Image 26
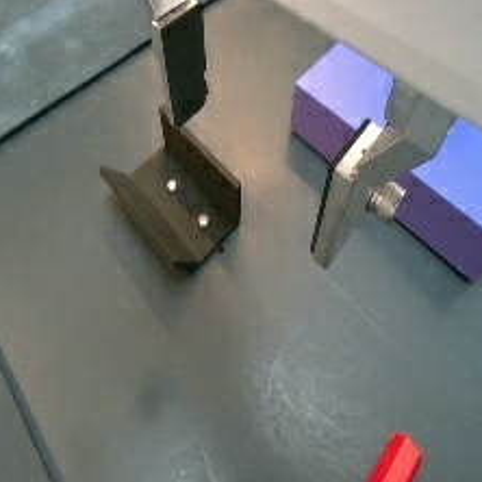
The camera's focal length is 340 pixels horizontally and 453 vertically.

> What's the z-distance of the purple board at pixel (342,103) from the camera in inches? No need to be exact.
14
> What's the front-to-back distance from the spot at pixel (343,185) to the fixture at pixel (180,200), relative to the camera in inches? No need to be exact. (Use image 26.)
10
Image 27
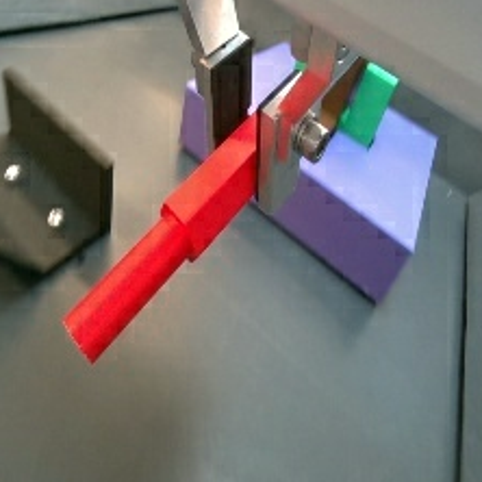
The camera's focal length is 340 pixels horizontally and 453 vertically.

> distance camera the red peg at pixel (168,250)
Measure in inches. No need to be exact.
5
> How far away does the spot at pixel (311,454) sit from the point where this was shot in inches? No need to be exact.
8
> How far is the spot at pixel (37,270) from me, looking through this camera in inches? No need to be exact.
8
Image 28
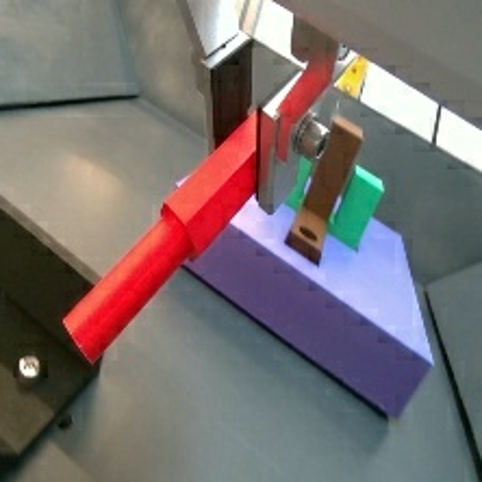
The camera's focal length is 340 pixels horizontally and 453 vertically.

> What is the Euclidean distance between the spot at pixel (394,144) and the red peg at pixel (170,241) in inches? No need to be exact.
19
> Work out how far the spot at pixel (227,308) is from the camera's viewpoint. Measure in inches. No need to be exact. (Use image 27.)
10
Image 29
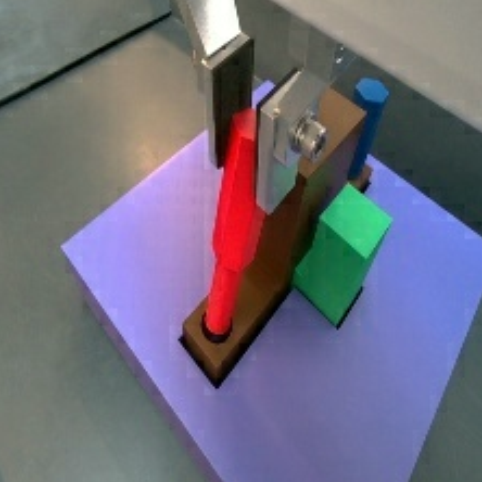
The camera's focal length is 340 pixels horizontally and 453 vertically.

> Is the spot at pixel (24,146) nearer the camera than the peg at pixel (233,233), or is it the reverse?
peg at pixel (233,233)
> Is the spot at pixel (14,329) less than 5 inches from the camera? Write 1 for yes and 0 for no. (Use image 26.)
0
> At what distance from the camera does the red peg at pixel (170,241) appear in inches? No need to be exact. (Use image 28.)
5
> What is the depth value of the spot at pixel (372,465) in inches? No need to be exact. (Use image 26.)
10
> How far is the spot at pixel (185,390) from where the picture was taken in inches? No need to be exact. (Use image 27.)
8
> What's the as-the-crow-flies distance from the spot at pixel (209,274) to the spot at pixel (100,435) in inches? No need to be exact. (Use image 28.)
6
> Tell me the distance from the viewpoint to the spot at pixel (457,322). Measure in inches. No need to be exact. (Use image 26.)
12
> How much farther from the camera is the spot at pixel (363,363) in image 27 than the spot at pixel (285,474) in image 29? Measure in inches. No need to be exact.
3
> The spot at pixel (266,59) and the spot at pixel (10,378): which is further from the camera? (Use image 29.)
spot at pixel (266,59)
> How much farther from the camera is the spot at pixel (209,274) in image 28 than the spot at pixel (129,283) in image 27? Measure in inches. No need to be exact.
7
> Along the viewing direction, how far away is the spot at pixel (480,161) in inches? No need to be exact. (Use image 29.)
12
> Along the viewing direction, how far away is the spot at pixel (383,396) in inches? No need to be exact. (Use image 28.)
11
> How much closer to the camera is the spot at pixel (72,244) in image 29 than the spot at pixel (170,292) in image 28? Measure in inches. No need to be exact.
2
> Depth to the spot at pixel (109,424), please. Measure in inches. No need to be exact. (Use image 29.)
9
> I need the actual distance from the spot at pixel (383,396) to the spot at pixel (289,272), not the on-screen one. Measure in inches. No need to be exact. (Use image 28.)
4
